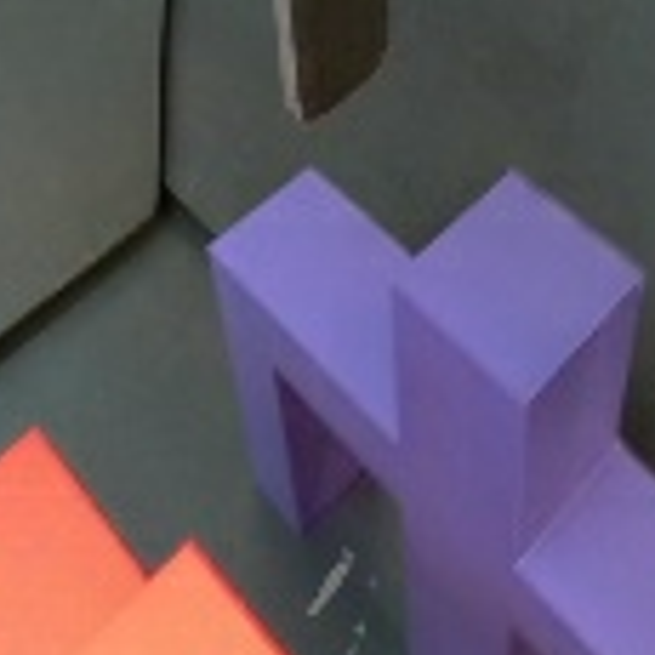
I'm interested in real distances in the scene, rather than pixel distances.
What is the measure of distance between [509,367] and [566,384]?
0.01 m

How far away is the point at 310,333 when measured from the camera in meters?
0.19

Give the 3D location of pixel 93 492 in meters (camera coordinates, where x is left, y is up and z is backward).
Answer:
(0.066, -0.036, -0.262)

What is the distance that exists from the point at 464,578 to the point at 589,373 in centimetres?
4.6

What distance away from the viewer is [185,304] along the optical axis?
300 mm

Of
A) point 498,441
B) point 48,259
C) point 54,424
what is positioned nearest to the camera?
point 498,441

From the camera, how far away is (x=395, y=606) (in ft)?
0.76

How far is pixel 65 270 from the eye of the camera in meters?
0.30

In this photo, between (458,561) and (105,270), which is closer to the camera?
(458,561)

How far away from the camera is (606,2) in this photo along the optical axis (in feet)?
0.75

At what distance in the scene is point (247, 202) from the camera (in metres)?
0.29

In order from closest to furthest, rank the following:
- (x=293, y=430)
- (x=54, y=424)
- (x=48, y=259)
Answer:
(x=293, y=430)
(x=54, y=424)
(x=48, y=259)

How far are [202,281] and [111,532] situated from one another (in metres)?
0.14

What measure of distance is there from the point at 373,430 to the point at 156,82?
0.568 feet

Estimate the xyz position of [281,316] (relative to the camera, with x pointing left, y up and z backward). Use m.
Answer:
(0.009, 0.002, -0.195)

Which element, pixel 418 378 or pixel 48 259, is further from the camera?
pixel 48 259

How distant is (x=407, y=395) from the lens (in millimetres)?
161

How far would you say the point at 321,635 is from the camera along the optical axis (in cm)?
22.9

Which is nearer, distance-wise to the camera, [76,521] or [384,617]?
[76,521]

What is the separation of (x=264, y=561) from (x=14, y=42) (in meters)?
0.15

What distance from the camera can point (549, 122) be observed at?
0.773 ft

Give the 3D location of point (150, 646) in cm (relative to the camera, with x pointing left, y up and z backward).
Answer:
(2.3, -3.1, -11.7)

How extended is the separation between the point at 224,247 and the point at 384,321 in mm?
41
